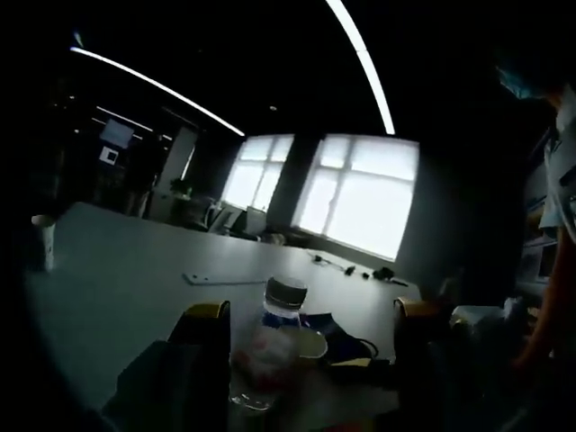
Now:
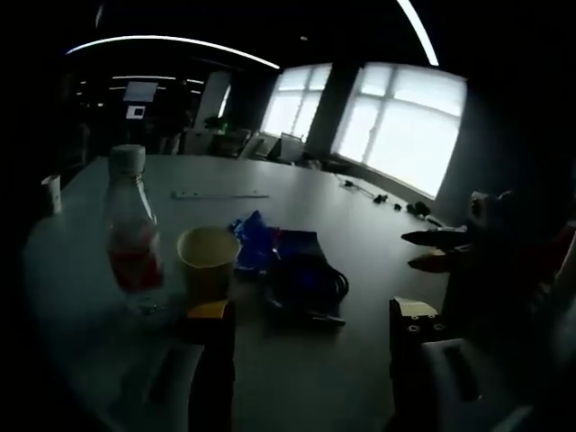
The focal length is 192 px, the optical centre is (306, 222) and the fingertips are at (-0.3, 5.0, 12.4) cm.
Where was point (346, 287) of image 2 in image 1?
[376, 352]
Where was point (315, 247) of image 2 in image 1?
[334, 326]
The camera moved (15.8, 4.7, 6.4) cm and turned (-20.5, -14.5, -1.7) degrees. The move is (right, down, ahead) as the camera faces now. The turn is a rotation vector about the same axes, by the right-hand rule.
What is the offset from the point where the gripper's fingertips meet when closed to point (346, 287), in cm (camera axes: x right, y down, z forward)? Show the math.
In image 1: (376, 352)
Lens distortion: too large to triangulate
Depth by eye ≈ 28.1 cm
Right of the camera ≈ 6.2 cm
Down from the camera ≈ 10.1 cm
Offset = (right, down, depth) - fingertips = (6.2, 10.1, 28.1) - (-0.3, 5.0, 12.4) = (6.5, 5.1, 15.7) cm
Is that point where the fingertips would close? no
